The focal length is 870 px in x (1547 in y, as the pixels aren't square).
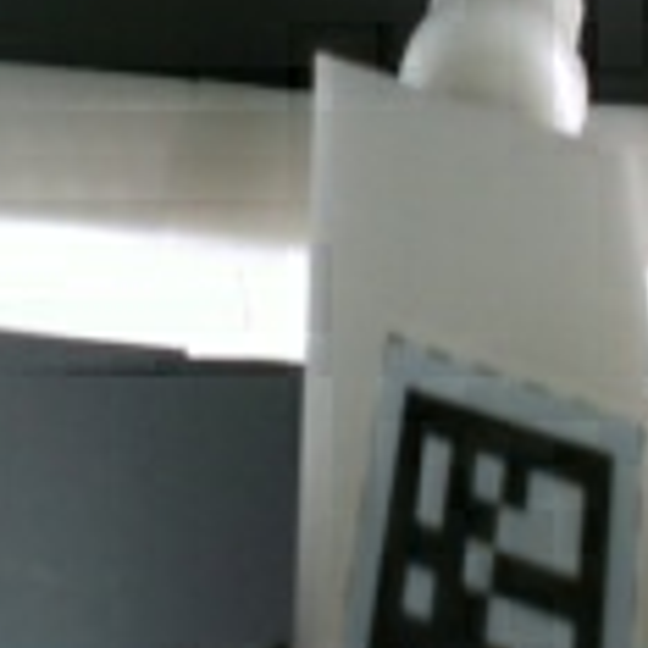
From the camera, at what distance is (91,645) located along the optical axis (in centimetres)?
33.0

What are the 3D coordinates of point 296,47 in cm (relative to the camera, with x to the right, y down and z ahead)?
(-0.6, -3.6, 20.2)

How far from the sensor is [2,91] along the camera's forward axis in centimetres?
21.6

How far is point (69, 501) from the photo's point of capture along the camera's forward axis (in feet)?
0.97

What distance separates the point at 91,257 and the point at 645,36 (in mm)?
123

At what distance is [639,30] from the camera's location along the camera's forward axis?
182 millimetres

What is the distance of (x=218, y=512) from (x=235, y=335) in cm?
9.3

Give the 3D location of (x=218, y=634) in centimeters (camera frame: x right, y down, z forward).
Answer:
(-3.6, 6.1, 31.3)

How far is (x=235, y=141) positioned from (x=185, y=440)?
3.35 inches

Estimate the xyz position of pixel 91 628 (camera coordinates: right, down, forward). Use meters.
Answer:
(-0.082, 0.061, 0.326)

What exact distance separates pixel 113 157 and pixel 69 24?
2.4cm

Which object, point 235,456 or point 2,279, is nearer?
point 2,279

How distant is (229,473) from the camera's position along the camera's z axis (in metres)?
0.27

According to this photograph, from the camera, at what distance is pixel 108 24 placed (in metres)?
0.21

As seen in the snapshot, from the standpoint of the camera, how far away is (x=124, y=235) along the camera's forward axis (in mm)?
193

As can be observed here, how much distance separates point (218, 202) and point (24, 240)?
4.2 cm

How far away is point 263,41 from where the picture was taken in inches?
8.01

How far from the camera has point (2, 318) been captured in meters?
0.21

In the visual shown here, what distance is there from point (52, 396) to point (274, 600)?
0.260ft
